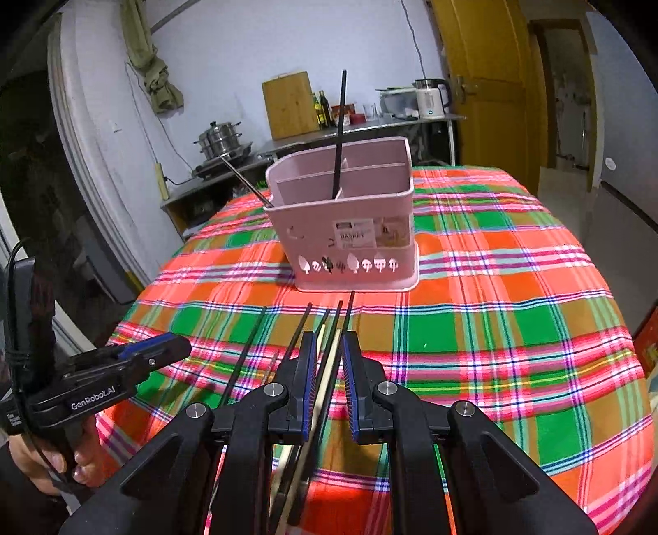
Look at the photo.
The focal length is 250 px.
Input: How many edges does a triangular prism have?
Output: A triangular prism has nine edges.
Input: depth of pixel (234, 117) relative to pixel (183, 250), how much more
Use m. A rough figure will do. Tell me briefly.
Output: Estimated 0.92 m.
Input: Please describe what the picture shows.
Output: The picture shows black gripper jaws over several chopsticks on a table covered with a colourful plaid cloth, with a pink utensil holder behind them and a kitchen counter in the background.
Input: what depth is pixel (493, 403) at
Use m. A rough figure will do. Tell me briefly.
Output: 0.15 m from the camera.
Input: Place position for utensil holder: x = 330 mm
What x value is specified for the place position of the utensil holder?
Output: 330 mm
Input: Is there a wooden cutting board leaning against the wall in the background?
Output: Yes, there is.
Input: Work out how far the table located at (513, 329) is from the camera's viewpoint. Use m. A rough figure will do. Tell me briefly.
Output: Its depth is about 0.18 m.
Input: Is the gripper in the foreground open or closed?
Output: The gripper is open.
